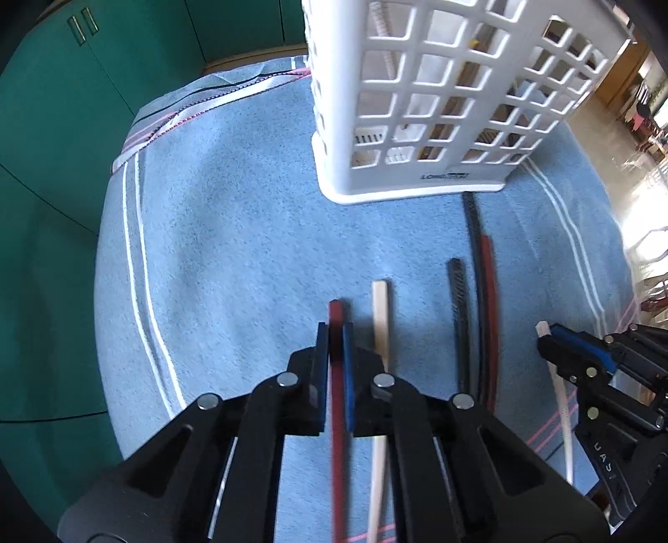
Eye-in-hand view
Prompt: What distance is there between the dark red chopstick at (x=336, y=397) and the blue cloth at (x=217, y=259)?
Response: 10.1 cm

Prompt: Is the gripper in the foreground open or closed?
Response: The gripper is nearly closed, with only a narrow gap between its fingers.

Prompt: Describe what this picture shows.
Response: A black robot gripper reaches over a blue cloth where several thin sticks lie near a white plastic basket, with green cabinets behind.

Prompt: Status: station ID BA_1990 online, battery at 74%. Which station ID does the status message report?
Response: The station ID is BA_1990.

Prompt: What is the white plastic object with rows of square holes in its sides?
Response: A basket

